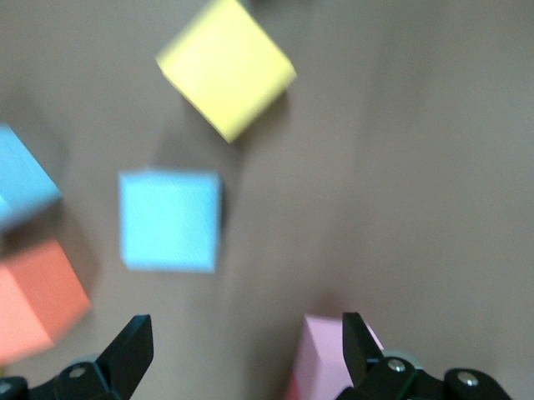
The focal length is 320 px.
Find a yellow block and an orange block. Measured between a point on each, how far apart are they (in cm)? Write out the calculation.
Yellow block: pixel (223, 62), depth ~ 19.9 cm
Orange block: pixel (43, 297), depth ~ 23.4 cm
Gap in the image plane ~ 20.8 cm
Depth gap = 23.4 - 19.9 = 3.5 cm
Total distance = sqrt(gap in the image plane**2 + depth gap**2) = sqrt(20.8**2 + 3.5**2) = 21.1 cm
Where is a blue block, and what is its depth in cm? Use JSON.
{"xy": [169, 207], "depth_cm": 20.9}
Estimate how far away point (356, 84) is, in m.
0.264
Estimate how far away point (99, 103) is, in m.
0.254
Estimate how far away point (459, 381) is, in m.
0.095
